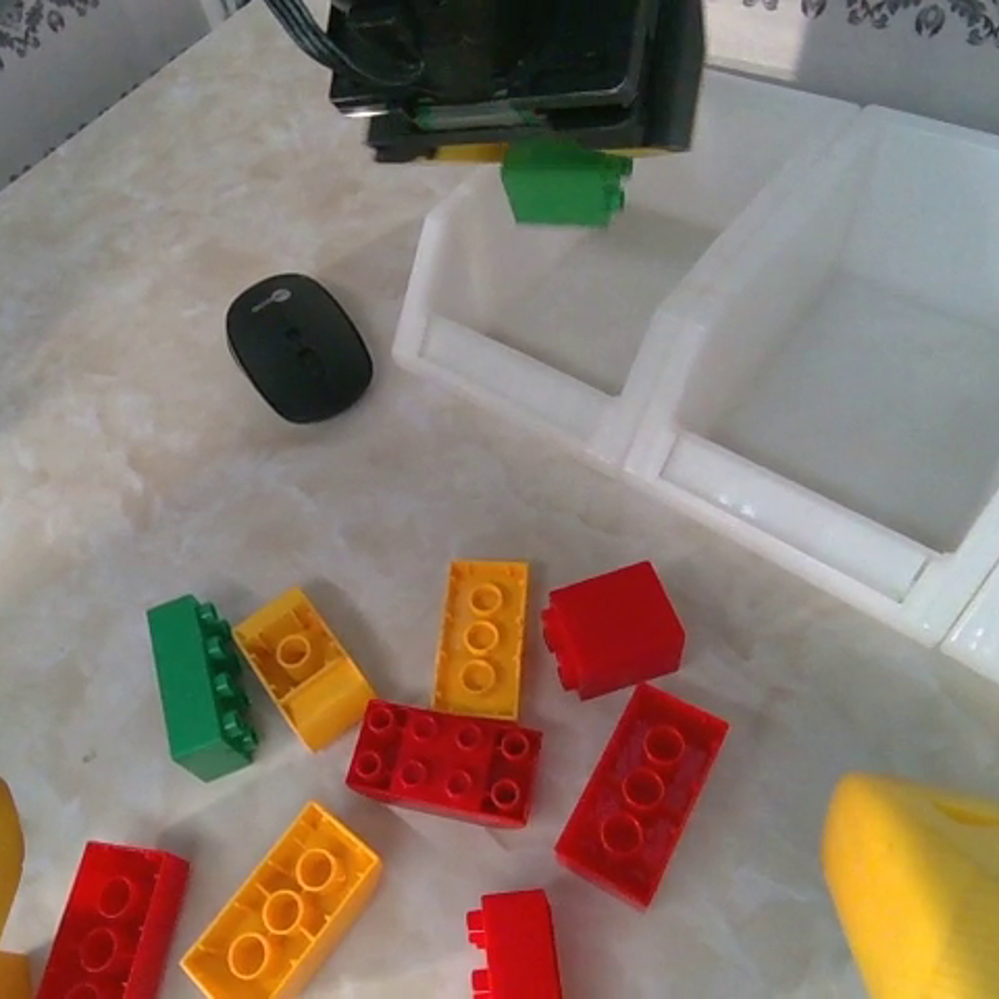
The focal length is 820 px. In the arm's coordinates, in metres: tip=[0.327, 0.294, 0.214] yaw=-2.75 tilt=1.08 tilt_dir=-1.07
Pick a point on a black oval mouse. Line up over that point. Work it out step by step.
Black oval mouse: at (296, 344)
Going straight down, the gripper lands at: (538, 977)
Offset right in the picture: about -0.091 m
Offset up in the picture: about 0.267 m
Picture right, in the arm's axes = (cos(yaw), sin(yaw)) = (cos(-2.75), sin(-2.75)) = (-0.924, -0.382)
Picture up, in the arm's axes = (-sin(yaw), cos(yaw)) = (0.382, -0.924)
Move = offset right * picture right + offset up * picture up = -0.091 * (-0.924, -0.382) + 0.267 * (0.382, -0.924) = (0.186, -0.212) m
Target = tip + move = (0.327, 0.294) + (0.186, -0.212) = (0.513, 0.082) m
Length of the move = sqrt(0.186^2 + (-0.212)^2) = 0.282 m
Lined up before the move (within 0.02 m)? 0.282 >= 0.02, so no
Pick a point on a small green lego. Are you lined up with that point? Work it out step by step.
Small green lego: at (558, 182)
Going straight down, the gripper lands at: (538, 977)
Offset right in the picture: about 0.034 m
Offset up in the picture: about 0.213 m
Picture right, in the arm's axes = (cos(yaw), sin(yaw)) = (cos(-2.75), sin(-2.75)) = (-0.924, -0.382)
Picture up, in the arm's axes = (-sin(yaw), cos(yaw)) = (0.382, -0.924)
Move = offset right * picture right + offset up * picture up = 0.034 * (-0.924, -0.382) + 0.213 * (0.382, -0.924) = (0.050, -0.210) m
Target = tip + move = (0.327, 0.294) + (0.050, -0.210) = (0.377, 0.084) m
Length of the move = sqrt(0.050^2 + (-0.210)^2) = 0.216 m
Lined up (within 0.02 m)? 0.216 >= 0.02, so no
